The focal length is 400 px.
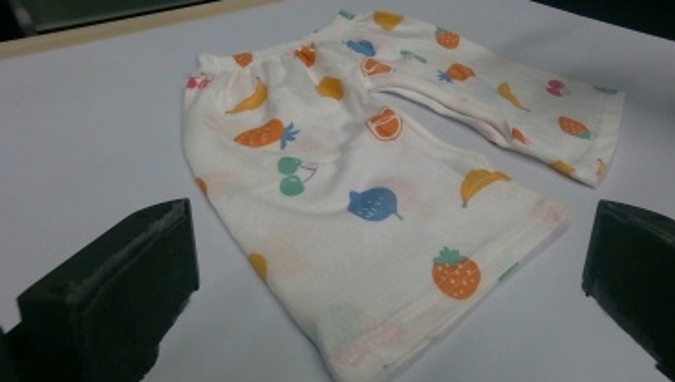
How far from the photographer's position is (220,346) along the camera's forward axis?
161mm

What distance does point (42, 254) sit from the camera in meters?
0.190

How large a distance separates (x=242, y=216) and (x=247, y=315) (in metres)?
0.057

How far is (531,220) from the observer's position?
0.217 meters

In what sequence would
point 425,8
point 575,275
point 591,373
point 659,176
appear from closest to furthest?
point 591,373 < point 575,275 < point 659,176 < point 425,8

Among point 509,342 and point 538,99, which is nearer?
point 509,342

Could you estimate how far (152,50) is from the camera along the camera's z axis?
0.356 metres

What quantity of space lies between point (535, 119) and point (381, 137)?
13.6 centimetres

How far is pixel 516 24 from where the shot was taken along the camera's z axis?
467 mm

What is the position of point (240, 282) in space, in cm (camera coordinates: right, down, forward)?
(-4.4, 4.2, 18.3)

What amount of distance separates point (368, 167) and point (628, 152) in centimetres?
19.8

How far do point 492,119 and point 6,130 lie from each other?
1.069ft

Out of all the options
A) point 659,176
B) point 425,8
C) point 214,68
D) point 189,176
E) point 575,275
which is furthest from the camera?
point 425,8

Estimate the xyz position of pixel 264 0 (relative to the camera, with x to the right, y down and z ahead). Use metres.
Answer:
(-0.099, -0.260, 0.542)

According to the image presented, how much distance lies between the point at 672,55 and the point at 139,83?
54.7 centimetres

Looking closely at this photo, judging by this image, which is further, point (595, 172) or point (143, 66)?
point (143, 66)

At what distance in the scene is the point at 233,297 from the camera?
6.99 inches

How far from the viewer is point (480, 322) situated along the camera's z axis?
17.4 centimetres

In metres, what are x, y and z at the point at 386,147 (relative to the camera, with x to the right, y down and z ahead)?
(0.032, -0.028, 0.255)

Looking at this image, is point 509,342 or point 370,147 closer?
point 509,342

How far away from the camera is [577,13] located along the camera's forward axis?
549mm

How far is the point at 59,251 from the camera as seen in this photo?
0.630 ft

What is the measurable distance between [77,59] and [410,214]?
0.307 meters
